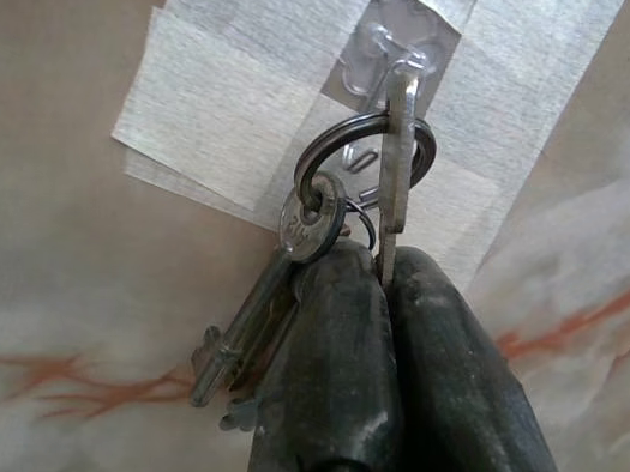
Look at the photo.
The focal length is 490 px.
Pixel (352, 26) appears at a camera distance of 0.102 meters.
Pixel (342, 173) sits 0.118 meters from the camera.
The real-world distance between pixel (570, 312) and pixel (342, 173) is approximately 0.094 meters.
